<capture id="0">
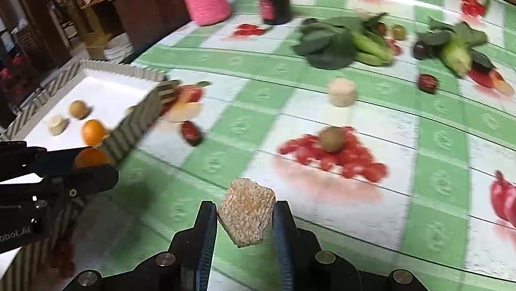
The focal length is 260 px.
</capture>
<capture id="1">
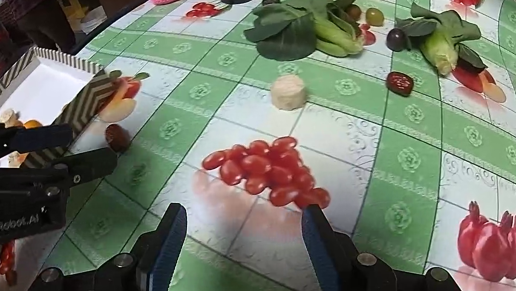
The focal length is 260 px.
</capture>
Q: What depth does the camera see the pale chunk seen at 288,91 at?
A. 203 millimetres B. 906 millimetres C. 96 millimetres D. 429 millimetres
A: A.
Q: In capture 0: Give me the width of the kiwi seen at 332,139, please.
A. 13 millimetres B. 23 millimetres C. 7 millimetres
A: B.
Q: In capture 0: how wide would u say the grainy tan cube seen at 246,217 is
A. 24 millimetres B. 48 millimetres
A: A.
